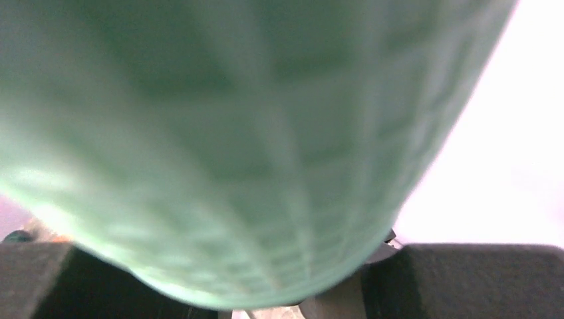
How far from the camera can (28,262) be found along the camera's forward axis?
0.034 metres

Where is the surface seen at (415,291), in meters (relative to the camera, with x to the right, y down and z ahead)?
(0.014, 0.014, 0.031)

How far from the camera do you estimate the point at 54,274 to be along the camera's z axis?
0.032m

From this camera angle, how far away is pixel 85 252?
35mm

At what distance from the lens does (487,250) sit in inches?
1.36

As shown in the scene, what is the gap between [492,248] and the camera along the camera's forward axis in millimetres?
35

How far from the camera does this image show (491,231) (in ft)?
1.000

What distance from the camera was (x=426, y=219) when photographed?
1.252 ft

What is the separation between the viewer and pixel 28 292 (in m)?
0.031

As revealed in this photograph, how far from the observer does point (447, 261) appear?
33 mm
